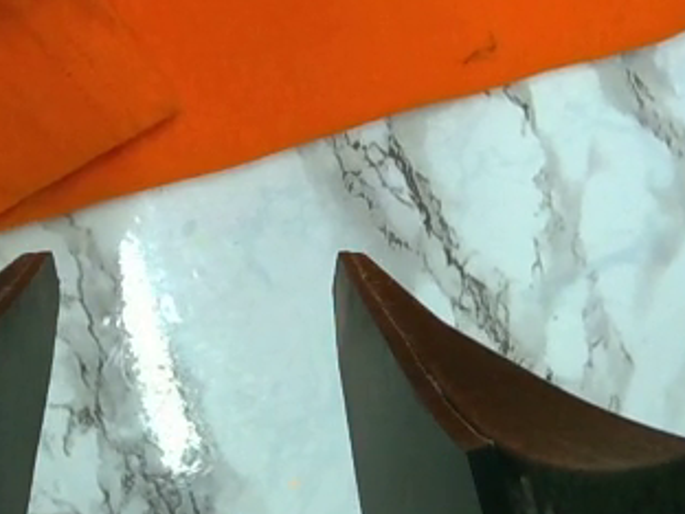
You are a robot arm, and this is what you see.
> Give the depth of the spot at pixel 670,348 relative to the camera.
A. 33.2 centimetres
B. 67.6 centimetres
A. 33.2 centimetres
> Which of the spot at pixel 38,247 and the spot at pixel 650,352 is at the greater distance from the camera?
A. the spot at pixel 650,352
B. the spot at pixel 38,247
A. the spot at pixel 650,352
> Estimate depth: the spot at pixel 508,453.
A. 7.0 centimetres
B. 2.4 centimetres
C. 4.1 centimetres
A. 7.0 centimetres
